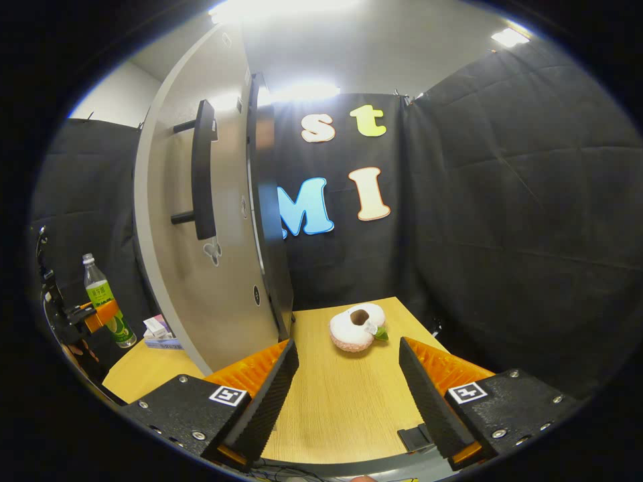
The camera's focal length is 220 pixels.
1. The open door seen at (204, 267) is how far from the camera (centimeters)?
20.2 cm.
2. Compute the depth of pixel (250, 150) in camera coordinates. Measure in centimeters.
42.2 cm.
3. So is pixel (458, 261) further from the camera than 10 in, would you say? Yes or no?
Yes.
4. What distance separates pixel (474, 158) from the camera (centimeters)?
58.8 cm.
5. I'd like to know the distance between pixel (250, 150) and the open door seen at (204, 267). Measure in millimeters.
341 mm.
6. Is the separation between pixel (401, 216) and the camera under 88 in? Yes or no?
Yes.
